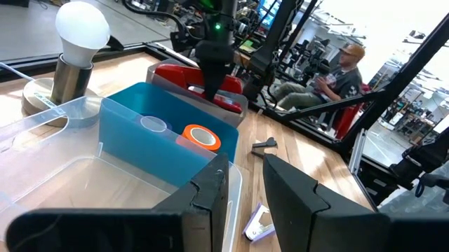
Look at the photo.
* **left/right shift for the blue bin @ (155, 150):** left by 4.0 inches
